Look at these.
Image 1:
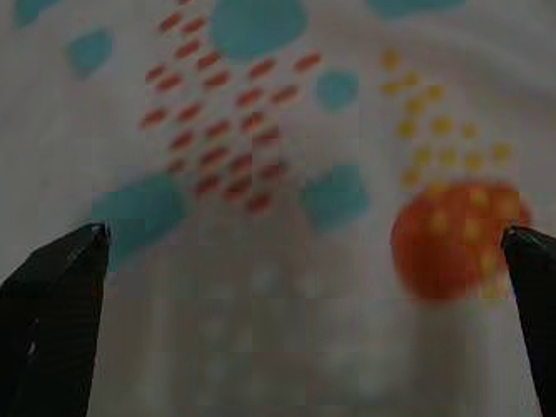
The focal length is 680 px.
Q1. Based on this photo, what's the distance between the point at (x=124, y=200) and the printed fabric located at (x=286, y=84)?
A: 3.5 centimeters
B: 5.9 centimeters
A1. B

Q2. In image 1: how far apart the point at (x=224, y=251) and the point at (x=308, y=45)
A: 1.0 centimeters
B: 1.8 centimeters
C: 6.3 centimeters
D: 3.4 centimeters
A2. C

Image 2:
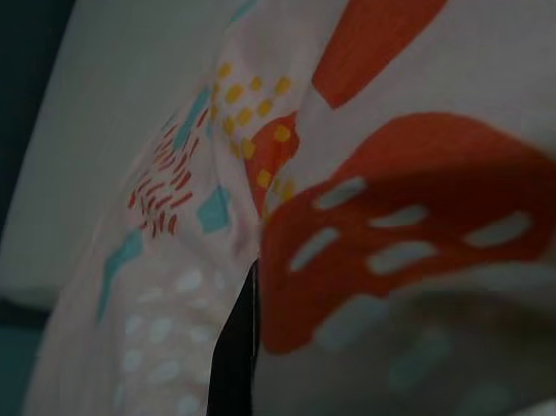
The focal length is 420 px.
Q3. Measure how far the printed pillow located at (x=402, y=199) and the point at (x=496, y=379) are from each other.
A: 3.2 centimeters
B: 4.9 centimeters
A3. A

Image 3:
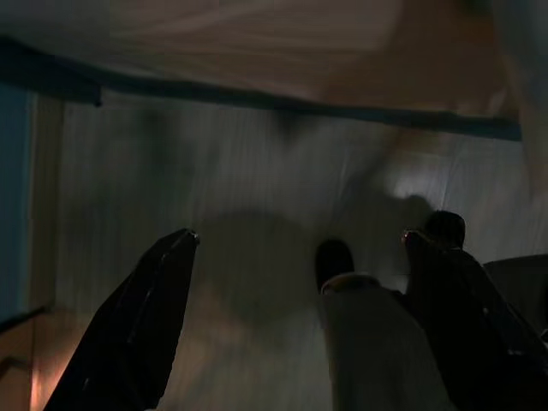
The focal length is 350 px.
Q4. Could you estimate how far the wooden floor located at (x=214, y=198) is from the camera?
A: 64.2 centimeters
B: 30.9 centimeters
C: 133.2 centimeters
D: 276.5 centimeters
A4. A

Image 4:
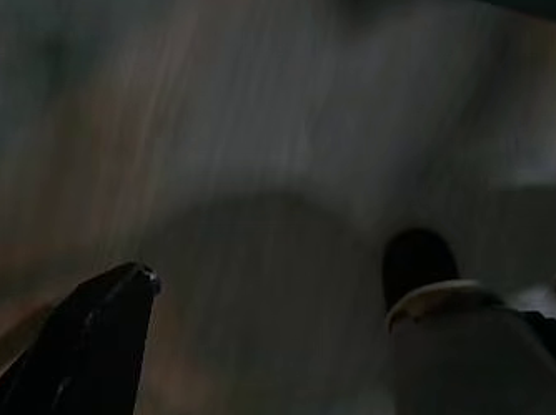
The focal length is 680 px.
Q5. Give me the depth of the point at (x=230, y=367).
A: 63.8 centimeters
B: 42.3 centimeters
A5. A

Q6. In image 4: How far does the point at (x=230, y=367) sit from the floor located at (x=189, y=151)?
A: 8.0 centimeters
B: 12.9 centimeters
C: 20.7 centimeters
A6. C

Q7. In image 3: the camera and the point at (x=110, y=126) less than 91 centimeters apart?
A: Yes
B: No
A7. A

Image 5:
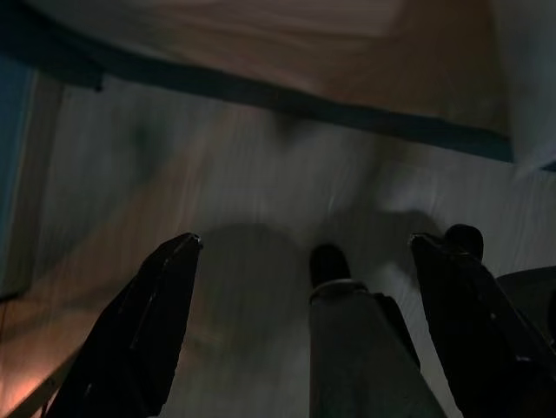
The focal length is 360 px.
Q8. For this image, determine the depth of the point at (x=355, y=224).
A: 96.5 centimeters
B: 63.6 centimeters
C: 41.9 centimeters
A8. B

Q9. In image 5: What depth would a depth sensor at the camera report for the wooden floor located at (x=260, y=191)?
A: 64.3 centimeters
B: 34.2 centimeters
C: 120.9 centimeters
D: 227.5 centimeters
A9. A

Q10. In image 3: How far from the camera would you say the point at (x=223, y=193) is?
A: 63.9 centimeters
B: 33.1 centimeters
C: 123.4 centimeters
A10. A

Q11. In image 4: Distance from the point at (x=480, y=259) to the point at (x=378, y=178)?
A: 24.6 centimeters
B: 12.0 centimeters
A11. B

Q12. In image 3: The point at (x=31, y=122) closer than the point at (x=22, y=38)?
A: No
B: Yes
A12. A

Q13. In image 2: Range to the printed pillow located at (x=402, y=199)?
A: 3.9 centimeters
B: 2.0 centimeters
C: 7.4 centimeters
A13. C

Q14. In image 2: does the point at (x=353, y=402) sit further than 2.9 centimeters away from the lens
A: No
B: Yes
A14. B

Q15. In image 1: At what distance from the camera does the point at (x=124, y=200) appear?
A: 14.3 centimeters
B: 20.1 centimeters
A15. B

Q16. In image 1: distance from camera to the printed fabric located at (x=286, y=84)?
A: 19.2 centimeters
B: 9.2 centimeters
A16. A

